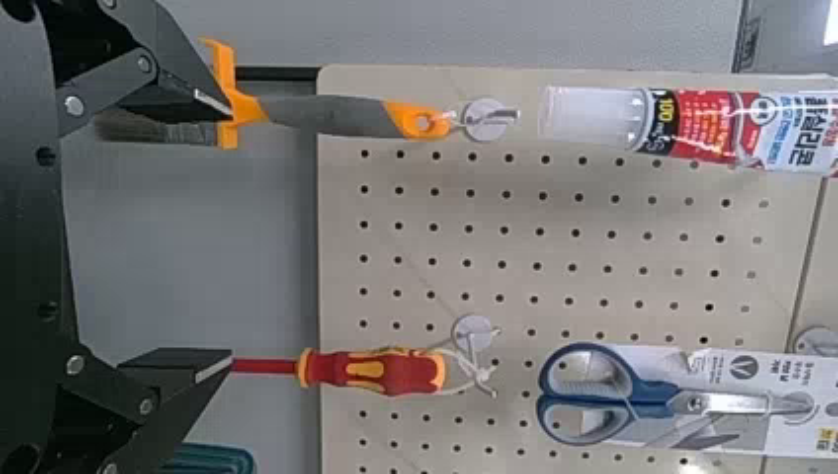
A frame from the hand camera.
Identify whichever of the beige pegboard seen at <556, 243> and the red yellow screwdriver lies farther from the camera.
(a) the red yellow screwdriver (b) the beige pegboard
(b) the beige pegboard

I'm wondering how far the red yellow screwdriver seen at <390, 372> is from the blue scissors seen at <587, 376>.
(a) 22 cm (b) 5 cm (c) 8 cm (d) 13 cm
(d) 13 cm

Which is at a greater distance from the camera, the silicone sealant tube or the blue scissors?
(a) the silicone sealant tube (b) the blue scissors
(b) the blue scissors

